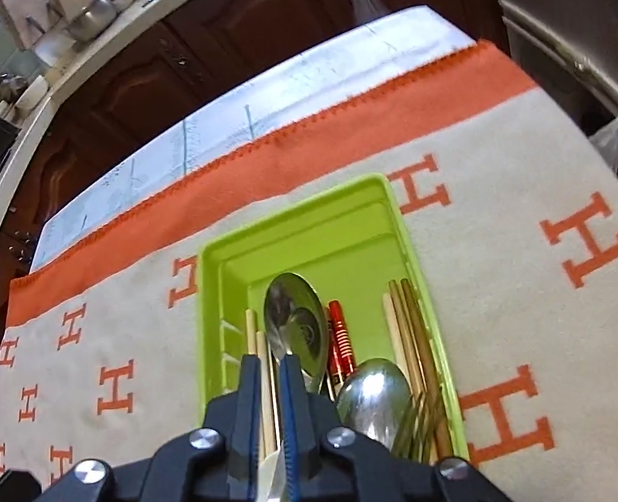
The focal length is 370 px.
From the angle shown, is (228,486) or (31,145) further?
(31,145)

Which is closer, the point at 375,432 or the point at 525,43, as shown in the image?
the point at 375,432

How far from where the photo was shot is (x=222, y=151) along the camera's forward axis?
13.66 inches

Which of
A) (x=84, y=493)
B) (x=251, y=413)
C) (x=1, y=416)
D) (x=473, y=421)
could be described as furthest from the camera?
(x=1, y=416)

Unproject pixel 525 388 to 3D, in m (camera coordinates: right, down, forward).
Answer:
(0.104, 0.062, 0.143)

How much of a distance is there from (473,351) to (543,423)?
52 millimetres

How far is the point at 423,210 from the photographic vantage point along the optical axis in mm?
215

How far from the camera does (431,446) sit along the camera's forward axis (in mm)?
143

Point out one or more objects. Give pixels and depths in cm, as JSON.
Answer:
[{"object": "tray", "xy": [302, 210], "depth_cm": 19.7}]

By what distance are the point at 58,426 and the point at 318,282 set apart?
27.5 cm

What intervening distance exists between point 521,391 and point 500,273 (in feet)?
0.20

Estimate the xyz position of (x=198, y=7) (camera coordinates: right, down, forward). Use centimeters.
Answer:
(-21.0, -50.6, 61.4)

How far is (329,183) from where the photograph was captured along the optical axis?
0.26 meters

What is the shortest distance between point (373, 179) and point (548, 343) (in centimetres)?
12.1

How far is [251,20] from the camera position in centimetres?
66.6

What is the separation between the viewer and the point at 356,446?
0.08 meters

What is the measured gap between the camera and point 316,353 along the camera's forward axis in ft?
0.58

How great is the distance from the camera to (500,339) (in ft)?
0.53
